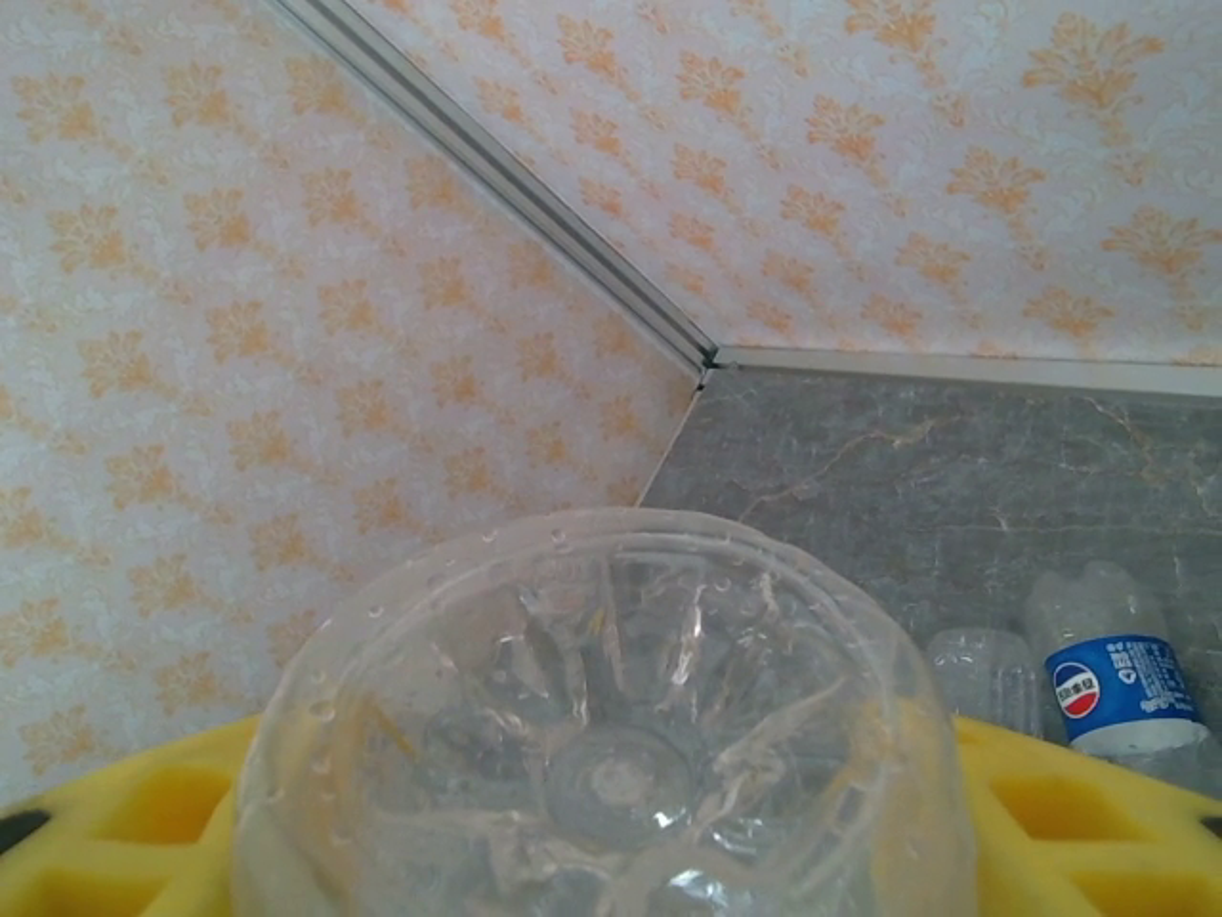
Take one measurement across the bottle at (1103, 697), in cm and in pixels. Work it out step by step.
True size ≈ 5.8 cm
Opposite edges: (1062, 716), (1177, 665)
Size in pixels = sqrt((1177 - 1062)^2 + (716 - 665)^2) = 126 px
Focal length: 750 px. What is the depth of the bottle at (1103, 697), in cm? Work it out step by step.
Distance from the camera = focal length * true size / size in pixels = 750 * 5.8 / 126 = 34.5 cm
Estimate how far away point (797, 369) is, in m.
0.747
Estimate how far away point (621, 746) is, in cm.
8.8
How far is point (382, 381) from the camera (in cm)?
70.1
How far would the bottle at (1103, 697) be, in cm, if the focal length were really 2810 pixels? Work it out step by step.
Distance from the camera = focal length * true size / size in pixels = 2810 * 5.8 / 126 = 129.3 cm
